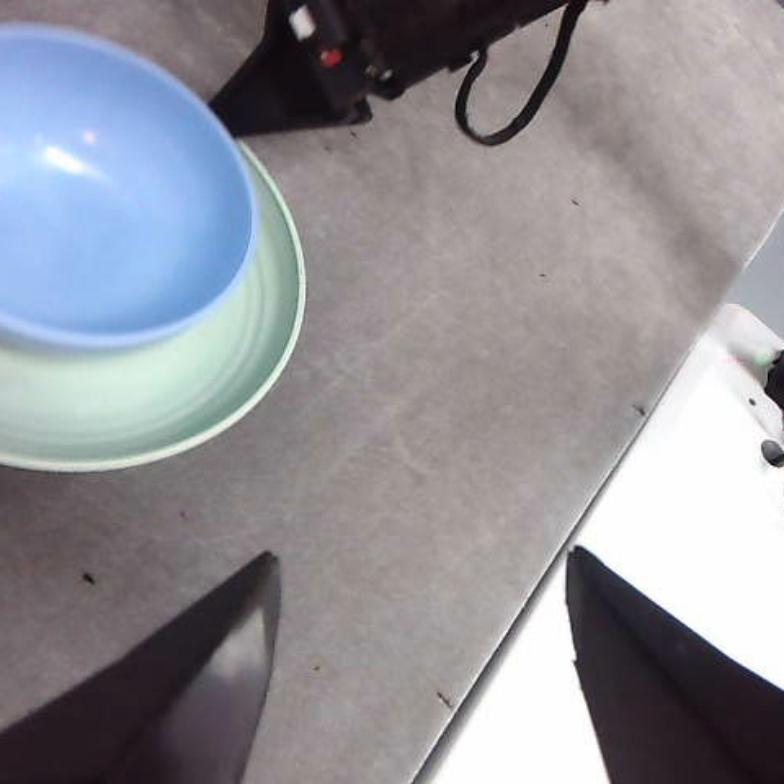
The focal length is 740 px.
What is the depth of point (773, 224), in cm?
62.8
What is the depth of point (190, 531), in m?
0.316
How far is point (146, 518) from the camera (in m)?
0.311
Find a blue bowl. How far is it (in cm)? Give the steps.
Pixel: (74, 208)
Edges: (73, 33), (73, 348)
Size in the image = 348 - 33 = 315 px
True size ≈ 12.5 cm
Depth = focal length * true size / size in the image = 740 * 12.5 / 315 = 29.4 cm
